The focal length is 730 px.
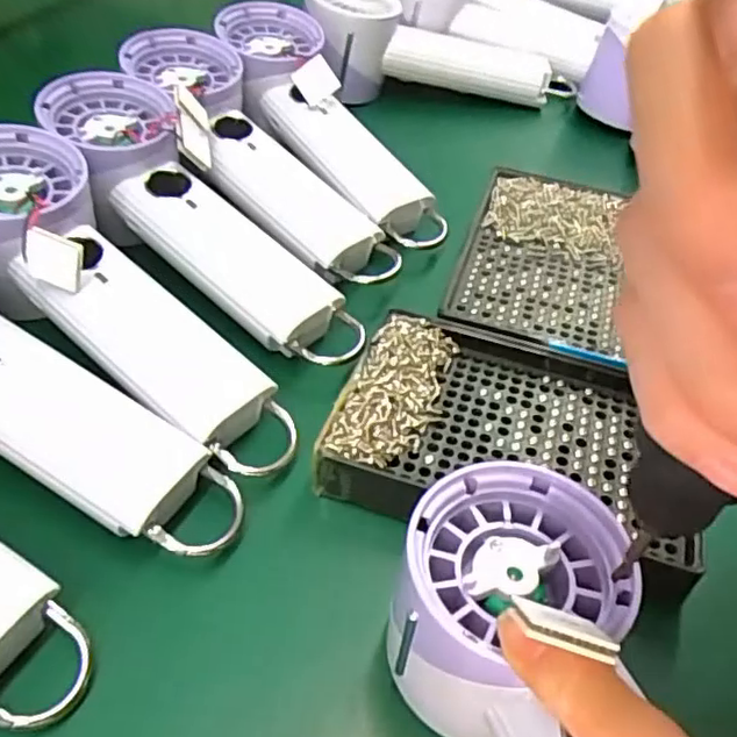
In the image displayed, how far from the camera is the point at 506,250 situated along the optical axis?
374 mm

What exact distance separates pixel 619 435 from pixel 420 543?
0.408 ft

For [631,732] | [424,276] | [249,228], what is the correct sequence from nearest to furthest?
[631,732] < [249,228] < [424,276]

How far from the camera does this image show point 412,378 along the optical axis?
294 millimetres

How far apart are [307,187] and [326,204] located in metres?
0.01

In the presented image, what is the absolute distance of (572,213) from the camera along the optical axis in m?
0.39

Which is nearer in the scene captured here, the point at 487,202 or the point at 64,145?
the point at 64,145

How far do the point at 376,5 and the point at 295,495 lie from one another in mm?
355

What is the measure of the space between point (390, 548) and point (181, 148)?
20.6 cm

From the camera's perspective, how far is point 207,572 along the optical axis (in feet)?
0.85

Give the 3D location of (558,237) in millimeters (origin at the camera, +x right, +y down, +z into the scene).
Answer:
(100, -69, 381)

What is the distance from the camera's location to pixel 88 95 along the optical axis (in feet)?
1.18

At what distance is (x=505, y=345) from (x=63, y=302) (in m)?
0.18

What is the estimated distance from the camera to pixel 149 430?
26.3 cm

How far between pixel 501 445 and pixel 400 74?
32.1 cm

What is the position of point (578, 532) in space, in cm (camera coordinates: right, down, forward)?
(6.2, 4.8, 21.4)

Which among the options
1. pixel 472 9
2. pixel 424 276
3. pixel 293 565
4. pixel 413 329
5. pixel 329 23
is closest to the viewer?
pixel 293 565

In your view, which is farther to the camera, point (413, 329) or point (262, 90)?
point (262, 90)

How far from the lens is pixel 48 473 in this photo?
9.72 inches

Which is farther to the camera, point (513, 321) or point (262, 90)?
point (262, 90)

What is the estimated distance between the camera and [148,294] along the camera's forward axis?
30.1 cm

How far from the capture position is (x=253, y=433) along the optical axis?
0.29 m

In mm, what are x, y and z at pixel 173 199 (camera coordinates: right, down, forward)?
(-89, -78, 334)
